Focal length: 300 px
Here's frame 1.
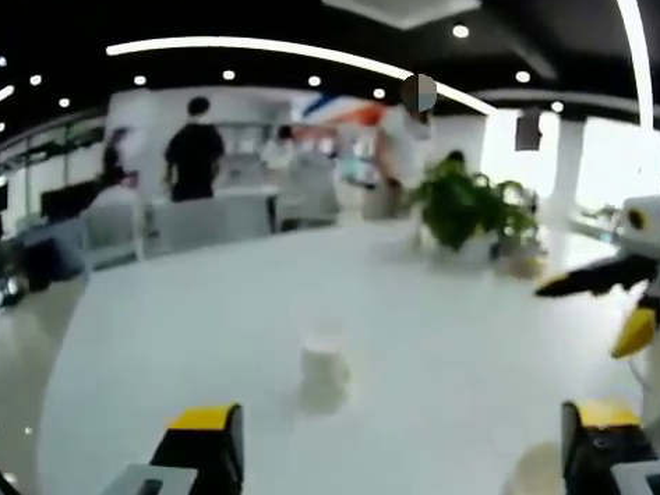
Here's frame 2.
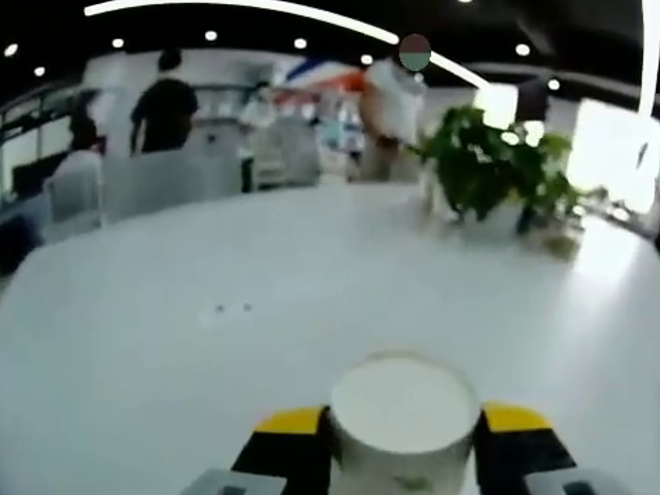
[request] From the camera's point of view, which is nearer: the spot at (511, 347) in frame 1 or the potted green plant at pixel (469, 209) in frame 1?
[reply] the spot at (511, 347) in frame 1
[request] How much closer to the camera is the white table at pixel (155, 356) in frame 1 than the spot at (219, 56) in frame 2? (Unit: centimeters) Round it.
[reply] 345 centimetres
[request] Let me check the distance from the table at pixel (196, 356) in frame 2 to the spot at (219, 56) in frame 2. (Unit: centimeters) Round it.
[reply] roughly 516 centimetres
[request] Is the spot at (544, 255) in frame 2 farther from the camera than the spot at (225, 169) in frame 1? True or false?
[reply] false
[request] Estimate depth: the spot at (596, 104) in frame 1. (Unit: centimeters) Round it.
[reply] roughly 314 centimetres
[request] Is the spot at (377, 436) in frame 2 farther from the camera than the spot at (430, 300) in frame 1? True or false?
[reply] false
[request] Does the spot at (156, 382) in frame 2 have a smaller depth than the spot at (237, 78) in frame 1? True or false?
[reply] true
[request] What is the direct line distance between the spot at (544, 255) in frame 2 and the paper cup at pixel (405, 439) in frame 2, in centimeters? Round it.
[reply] roughly 68 centimetres
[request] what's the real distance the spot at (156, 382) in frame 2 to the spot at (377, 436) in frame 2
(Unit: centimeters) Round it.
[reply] roughly 24 centimetres
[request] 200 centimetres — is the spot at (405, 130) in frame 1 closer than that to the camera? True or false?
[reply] true
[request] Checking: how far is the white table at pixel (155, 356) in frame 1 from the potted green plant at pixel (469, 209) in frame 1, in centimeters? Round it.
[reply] roughly 78 centimetres
